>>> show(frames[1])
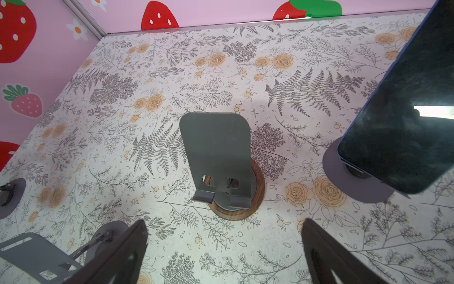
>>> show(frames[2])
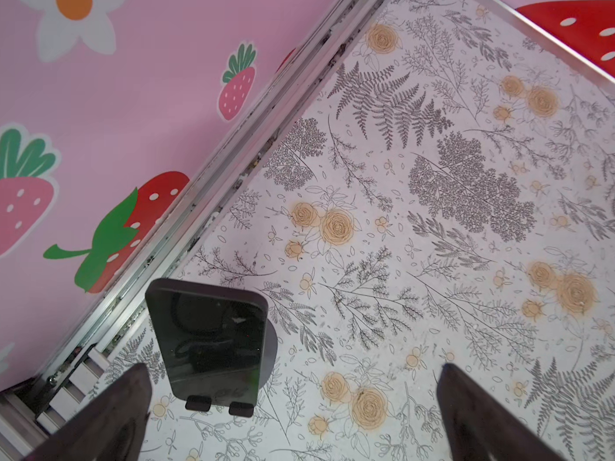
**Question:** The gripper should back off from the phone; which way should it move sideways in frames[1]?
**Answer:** left

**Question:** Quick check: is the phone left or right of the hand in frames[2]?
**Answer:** left

